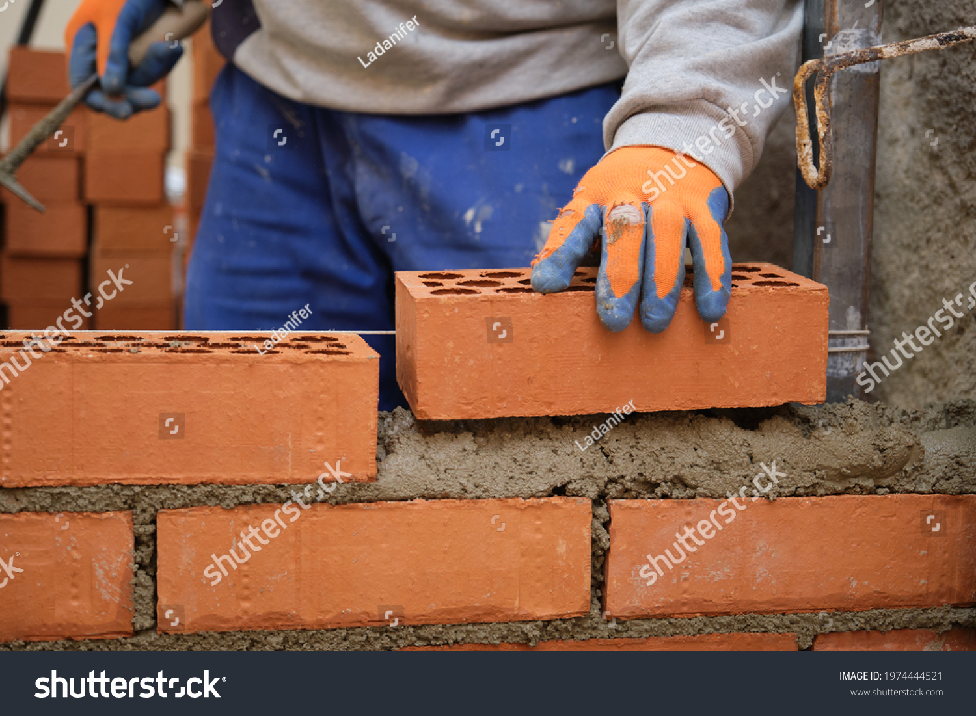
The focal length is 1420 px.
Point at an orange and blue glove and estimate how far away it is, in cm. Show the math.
Position in the image: (643, 236)
Edge pixels: (532, 263), (725, 218)
Size in the image = sqrt((725 - 532)^2 + (263 - 218)^2) = 198 px
True size: about 11.6 cm
Distance from the camera = focal length * true size / size in the image = 1420 * 11.6 / 198 = 83.2 cm
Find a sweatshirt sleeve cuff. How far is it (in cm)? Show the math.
Position in the image: (692, 136)
Edge pixels: (604, 127), (755, 154)
Size in the image = sqrt((755 - 604)^2 + (154 - 127)^2) = 153 px
True size: about 9.5 cm
Distance from the camera = focal length * true size / size in the image = 1420 * 9.5 / 153 = 88.2 cm
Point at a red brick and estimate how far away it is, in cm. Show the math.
Position in the image: (598, 354)
Edge pixels: (396, 345), (824, 348)
Size in the image = sqrt((824 - 396)^2 + (348 - 345)^2) = 428 px
True size: about 25.5 cm
Distance from the camera = focal length * true size / size in the image = 1420 * 25.5 / 428 = 84.6 cm
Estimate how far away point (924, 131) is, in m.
1.008
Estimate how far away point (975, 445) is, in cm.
90.2
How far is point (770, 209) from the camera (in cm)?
121.9
